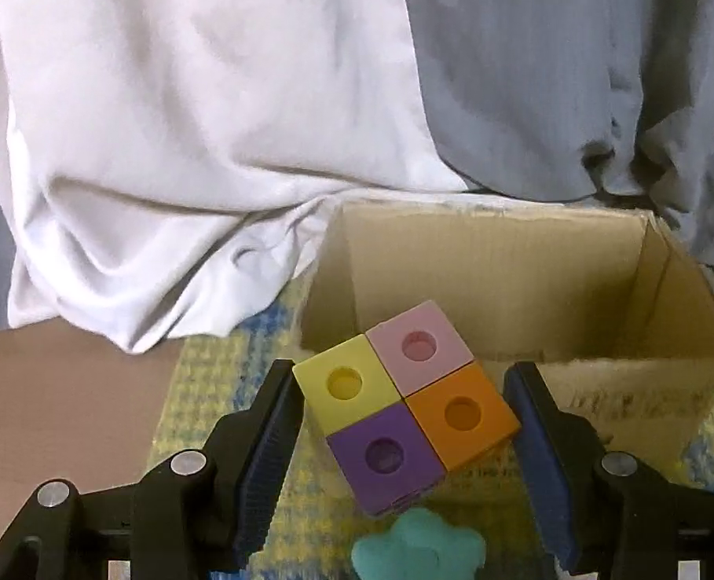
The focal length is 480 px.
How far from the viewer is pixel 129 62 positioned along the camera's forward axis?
31.0 cm

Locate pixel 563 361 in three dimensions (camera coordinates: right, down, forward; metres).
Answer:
(0.177, 0.064, 0.390)

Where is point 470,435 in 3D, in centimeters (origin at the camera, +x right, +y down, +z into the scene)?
(2.4, 3.2, 10.1)

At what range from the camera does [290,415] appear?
0.354ft

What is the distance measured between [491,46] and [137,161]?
320 mm

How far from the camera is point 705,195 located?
0.435 m

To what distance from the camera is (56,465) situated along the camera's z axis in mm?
349

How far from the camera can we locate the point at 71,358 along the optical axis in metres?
0.457

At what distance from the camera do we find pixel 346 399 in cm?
10.8

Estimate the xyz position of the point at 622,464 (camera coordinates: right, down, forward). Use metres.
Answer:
(0.045, 0.032, 0.072)

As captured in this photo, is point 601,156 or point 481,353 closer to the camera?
point 481,353

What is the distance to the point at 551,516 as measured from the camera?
0.075 metres

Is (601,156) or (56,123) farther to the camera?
(601,156)

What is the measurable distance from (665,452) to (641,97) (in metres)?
0.355

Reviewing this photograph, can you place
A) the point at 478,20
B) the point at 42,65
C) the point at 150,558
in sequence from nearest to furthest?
the point at 150,558 < the point at 42,65 < the point at 478,20

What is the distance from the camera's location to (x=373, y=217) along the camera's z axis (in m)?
0.336

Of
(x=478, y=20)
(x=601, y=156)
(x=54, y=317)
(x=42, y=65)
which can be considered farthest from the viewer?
(x=54, y=317)

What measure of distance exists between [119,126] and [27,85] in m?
0.087

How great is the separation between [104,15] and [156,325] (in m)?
0.291

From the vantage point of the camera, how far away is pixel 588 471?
74mm

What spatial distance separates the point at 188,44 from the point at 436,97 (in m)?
0.252

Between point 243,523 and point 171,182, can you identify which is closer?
point 243,523

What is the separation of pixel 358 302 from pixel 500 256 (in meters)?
0.117
